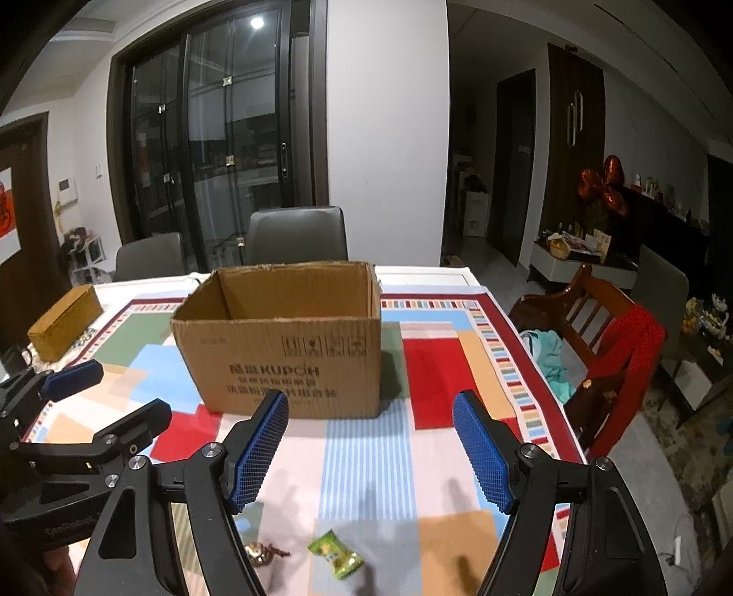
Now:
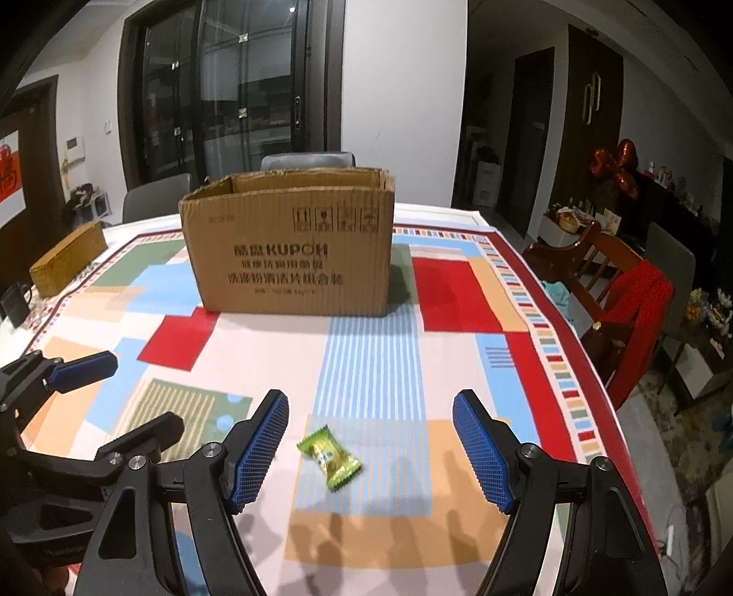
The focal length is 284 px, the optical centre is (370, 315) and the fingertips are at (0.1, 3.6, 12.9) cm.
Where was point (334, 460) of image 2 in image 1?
[339, 558]
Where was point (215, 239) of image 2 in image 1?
[209, 357]
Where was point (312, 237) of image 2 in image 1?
[303, 361]
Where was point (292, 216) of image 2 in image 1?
[281, 343]
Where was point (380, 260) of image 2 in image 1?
[370, 374]
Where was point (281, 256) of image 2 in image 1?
[276, 375]
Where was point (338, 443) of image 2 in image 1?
[342, 544]
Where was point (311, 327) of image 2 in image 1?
[310, 431]
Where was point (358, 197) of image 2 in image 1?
[345, 327]
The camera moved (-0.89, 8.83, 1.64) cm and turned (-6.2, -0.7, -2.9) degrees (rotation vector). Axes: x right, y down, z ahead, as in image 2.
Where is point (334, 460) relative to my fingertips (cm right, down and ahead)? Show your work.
Match in image 1: (339, 558)
Lens distortion: too large to triangulate
Depth by eye ~ 19.0 cm
Right of the camera ~ -2.7 cm
Down from the camera ~ 10.8 cm
From the fingertips = (right, down, depth) - fingertips = (-2.7, 10.8, 19.0) - (0.1, 3.6, 12.9) = (-2.8, 7.2, 6.1) cm
Between the fingers? no
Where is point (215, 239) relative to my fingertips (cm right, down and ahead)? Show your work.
Match in image 1: (209, 357)
Lens distortion: too large to triangulate
Depth by eye ~ 26.1 cm
Right of the camera ~ -16.6 cm
Down from the camera ~ -8.1 cm
From the fingertips = (right, down, depth) - fingertips = (-16.6, -8.1, 26.1) - (0.1, 3.6, 12.9) = (-16.7, -11.7, 13.2) cm
Between the fingers? no
